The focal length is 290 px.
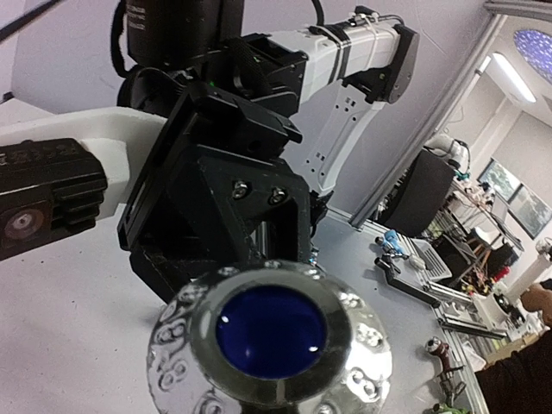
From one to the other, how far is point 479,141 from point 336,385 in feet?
20.632

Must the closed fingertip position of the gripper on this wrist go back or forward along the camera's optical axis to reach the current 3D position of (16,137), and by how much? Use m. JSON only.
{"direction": "back", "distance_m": 0.022}

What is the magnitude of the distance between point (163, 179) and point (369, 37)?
27.8cm

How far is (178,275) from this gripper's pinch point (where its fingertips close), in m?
0.051

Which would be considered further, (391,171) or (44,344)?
(391,171)

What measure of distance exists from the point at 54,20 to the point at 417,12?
851 millimetres

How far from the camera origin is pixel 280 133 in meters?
0.142

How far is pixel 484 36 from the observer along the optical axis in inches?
20.14

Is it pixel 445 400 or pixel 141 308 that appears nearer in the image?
pixel 141 308

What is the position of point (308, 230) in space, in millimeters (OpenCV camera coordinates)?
(18, 13, 131)

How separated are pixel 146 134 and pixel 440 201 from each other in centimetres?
173.9

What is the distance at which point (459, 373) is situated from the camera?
484 mm

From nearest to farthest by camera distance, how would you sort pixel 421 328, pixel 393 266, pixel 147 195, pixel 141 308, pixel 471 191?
pixel 147 195
pixel 141 308
pixel 421 328
pixel 393 266
pixel 471 191

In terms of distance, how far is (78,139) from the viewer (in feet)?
0.321

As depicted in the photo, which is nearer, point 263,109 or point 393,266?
point 263,109

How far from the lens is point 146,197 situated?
12.2cm

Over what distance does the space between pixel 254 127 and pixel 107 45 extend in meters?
0.629

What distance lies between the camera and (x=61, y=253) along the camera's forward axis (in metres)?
0.345

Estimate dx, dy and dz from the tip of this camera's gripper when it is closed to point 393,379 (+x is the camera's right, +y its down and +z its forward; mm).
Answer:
(225, 269, 336)

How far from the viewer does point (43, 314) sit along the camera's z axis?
0.268 metres

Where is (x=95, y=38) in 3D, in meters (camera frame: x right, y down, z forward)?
(-0.397, -0.374, 0.520)

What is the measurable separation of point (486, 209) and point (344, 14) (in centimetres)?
253.4

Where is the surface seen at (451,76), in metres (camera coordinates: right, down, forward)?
(0.459, -0.315, 0.594)

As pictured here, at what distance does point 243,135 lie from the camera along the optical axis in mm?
130

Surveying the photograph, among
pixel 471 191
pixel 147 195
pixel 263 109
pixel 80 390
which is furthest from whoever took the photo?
pixel 471 191

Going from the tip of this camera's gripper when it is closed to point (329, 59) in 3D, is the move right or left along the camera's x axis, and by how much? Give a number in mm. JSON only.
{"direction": "right", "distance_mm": 56}

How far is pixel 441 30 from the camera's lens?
0.530 m
